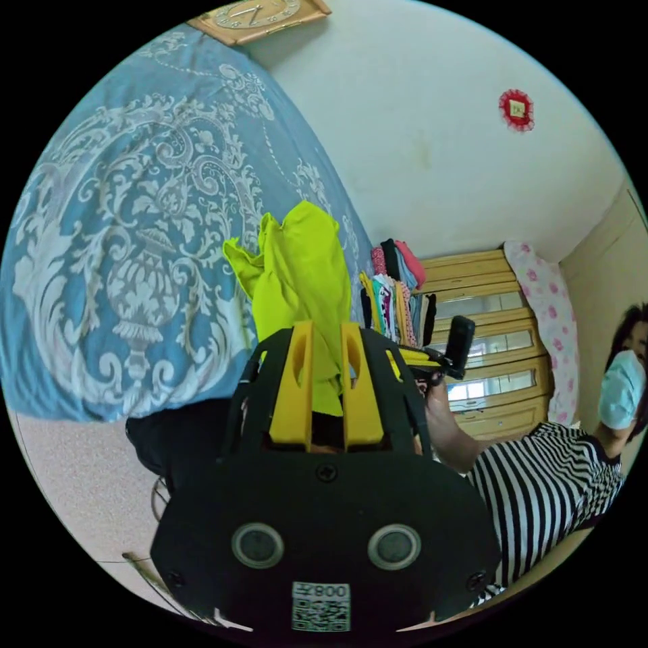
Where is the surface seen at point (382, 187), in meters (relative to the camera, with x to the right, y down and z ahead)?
(0.338, -0.844, 0.909)

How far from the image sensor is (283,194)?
1.134ft

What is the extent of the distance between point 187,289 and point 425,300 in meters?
1.225

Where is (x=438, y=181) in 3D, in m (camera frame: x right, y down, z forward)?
(0.680, -0.893, 0.807)

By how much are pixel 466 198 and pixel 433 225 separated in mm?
358

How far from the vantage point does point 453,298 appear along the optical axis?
4.844 ft

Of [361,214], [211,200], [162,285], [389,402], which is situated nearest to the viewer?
[389,402]

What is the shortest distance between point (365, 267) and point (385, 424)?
1.030 meters

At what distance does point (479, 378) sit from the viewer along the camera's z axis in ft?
4.389

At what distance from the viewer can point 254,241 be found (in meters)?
0.262

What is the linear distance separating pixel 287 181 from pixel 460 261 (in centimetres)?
182.8

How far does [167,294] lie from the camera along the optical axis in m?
0.141

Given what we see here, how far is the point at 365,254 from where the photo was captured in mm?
1078

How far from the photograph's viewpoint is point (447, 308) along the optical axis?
151.8 cm

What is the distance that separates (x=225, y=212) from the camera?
8.22 inches

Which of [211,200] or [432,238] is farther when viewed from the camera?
[432,238]

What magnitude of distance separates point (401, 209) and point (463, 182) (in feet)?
1.538

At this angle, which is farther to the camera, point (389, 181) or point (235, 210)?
point (389, 181)

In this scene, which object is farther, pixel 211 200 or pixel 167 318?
pixel 211 200

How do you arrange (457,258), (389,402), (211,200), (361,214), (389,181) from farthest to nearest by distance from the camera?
(457,258) > (361,214) > (389,181) > (211,200) > (389,402)

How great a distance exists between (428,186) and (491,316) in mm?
1261

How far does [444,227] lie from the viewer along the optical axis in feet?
4.019

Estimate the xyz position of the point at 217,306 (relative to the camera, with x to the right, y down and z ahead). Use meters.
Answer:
(-0.123, -0.027, 0.194)
